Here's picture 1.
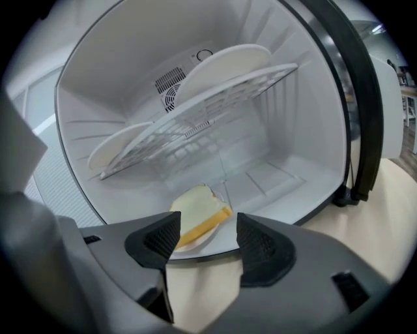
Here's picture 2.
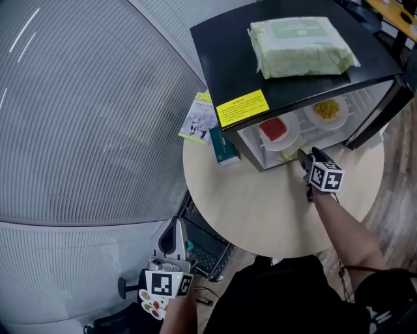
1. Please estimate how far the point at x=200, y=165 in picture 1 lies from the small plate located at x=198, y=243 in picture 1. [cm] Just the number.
20.1
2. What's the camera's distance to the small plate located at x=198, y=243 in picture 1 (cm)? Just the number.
12.7
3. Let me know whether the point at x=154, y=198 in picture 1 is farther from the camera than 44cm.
no
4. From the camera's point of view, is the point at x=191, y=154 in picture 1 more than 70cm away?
no
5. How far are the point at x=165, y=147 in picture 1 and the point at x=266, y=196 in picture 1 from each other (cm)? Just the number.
27.7
